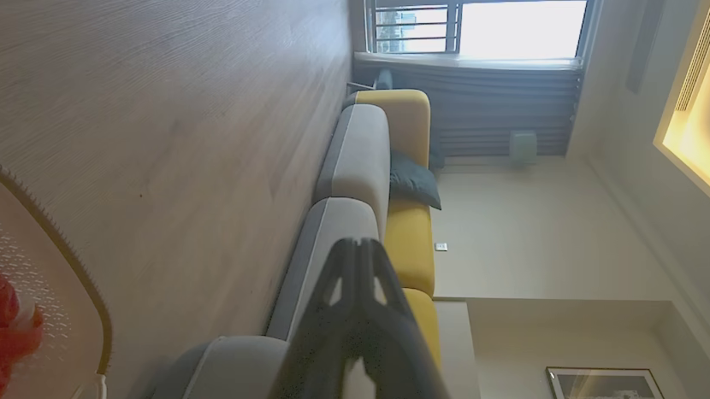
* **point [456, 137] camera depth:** 420 centimetres.
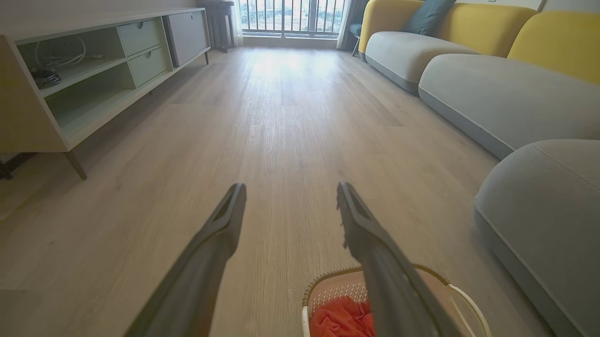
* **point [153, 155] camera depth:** 106 centimetres.
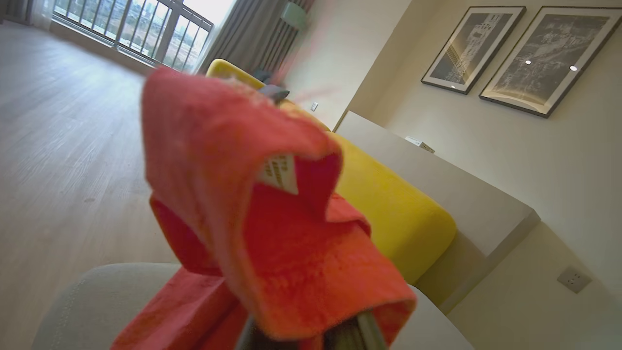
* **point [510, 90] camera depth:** 134 centimetres.
